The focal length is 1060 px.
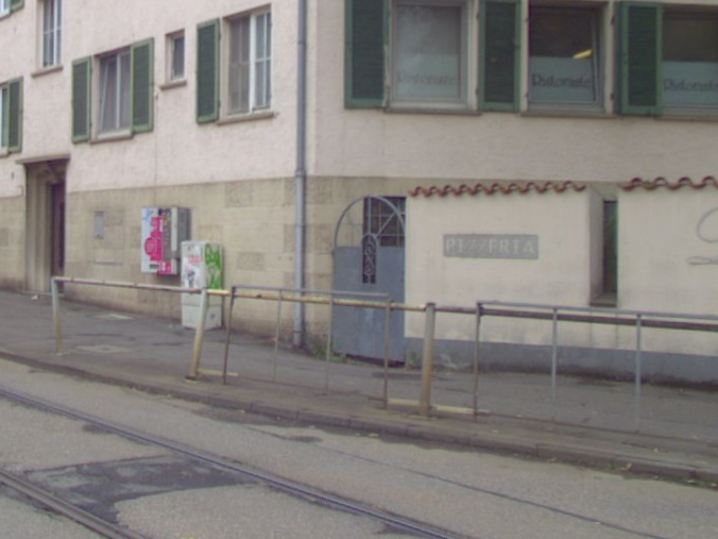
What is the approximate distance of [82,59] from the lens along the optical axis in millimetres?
18850

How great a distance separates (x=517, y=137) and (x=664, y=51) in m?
2.37

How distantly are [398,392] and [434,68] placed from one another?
5.55m

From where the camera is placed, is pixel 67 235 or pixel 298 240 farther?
pixel 67 235

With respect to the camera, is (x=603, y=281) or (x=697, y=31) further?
(x=697, y=31)

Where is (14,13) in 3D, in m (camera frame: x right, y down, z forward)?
(-7.07, -5.18, 20.93)

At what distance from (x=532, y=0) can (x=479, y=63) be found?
1.12 m

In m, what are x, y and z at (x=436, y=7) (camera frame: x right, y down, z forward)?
(0.99, -3.43, 14.72)

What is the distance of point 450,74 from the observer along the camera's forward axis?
14810mm

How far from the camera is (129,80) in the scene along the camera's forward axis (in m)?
17.9

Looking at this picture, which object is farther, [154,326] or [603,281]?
[154,326]

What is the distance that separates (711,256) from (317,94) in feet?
17.4

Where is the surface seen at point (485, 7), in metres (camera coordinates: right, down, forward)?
(1.65, -3.41, 14.74)

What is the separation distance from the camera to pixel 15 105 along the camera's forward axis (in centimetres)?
2101

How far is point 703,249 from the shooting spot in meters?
11.0

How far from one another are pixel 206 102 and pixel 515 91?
4396 mm

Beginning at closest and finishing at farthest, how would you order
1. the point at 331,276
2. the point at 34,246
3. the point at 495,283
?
1. the point at 495,283
2. the point at 331,276
3. the point at 34,246

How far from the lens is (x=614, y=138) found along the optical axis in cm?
1542

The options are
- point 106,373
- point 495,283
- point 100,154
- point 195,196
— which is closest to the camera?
point 106,373

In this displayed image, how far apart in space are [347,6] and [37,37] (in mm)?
8816

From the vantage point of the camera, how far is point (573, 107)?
15.3 m

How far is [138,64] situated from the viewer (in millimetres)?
17304

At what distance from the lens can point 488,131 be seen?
48.6 feet
